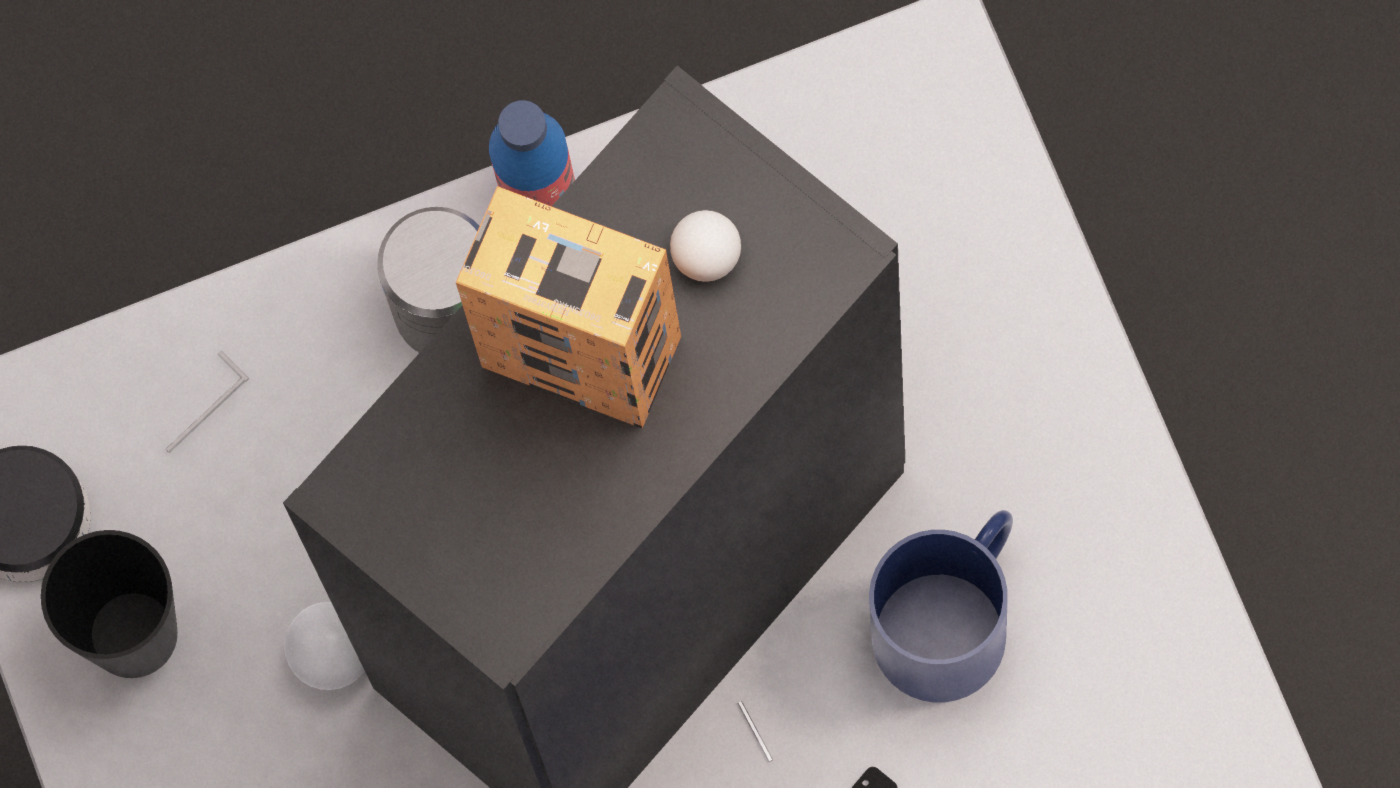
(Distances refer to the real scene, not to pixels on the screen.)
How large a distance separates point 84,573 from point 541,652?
21.66 inches

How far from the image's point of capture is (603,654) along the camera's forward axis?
10.144 ft

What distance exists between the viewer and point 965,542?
335.5 cm

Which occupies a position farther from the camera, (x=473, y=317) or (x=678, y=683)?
(x=678, y=683)

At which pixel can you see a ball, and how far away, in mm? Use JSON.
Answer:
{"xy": [321, 649], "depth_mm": 3407}

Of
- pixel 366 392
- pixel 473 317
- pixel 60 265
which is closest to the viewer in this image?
pixel 473 317

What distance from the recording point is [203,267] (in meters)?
4.398

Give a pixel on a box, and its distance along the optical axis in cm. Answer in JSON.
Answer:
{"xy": [570, 306], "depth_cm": 283.8}

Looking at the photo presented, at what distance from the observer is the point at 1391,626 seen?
14.014 feet

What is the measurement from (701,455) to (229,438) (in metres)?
0.604

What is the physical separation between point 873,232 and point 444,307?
1.546 ft

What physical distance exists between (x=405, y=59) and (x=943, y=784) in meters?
1.214

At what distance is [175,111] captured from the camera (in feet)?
14.553

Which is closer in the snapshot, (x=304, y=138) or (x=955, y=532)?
(x=955, y=532)

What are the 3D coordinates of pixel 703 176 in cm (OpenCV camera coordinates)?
(0.2, -12.3, 303.0)

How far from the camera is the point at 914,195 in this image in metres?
3.528

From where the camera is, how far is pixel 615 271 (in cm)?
284.3

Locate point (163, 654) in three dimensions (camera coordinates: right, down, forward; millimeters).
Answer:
(-345, 167, 3434)

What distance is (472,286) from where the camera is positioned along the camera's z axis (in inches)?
111.97
